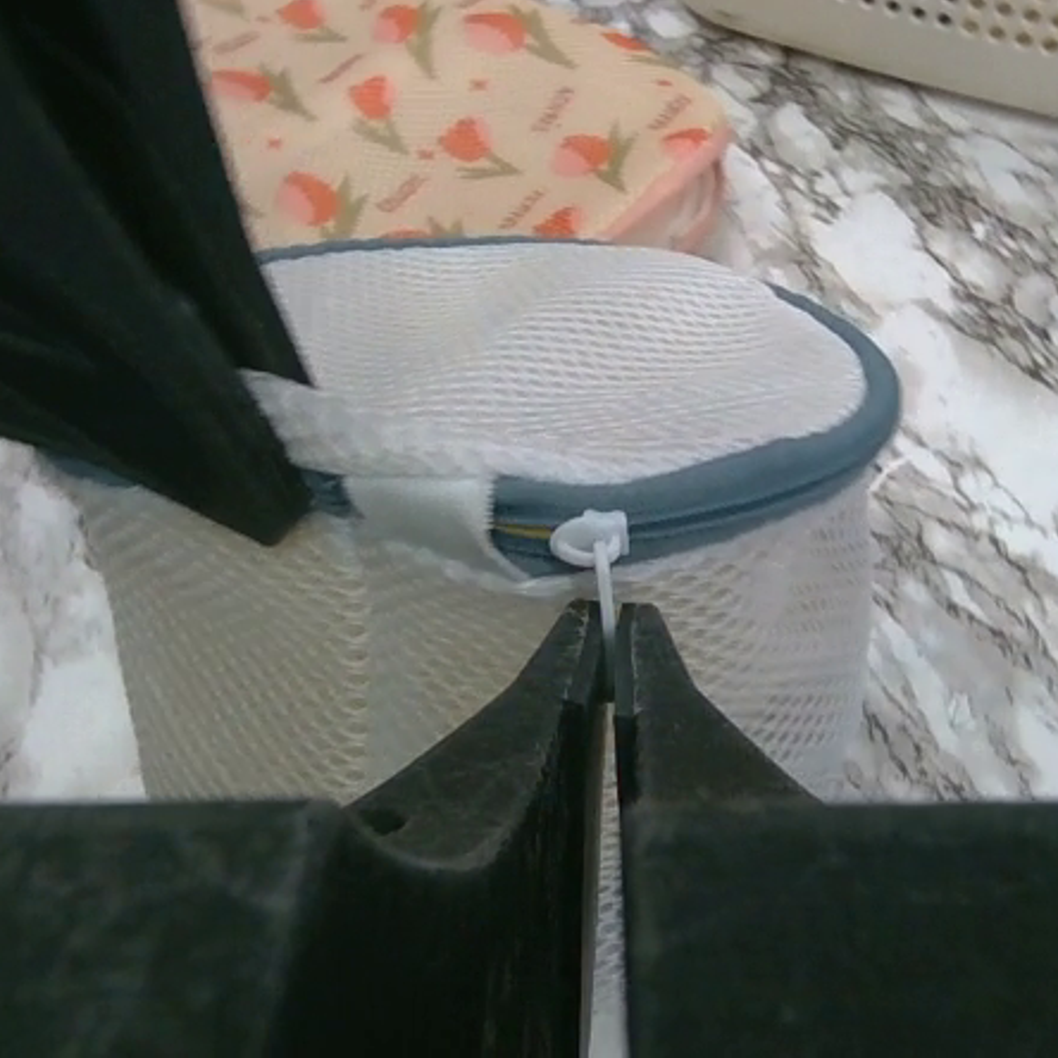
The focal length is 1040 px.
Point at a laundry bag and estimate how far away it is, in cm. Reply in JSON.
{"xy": [492, 403], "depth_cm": 17.7}
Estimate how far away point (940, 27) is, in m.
0.401
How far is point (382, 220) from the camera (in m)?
0.366
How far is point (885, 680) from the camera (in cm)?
30.2
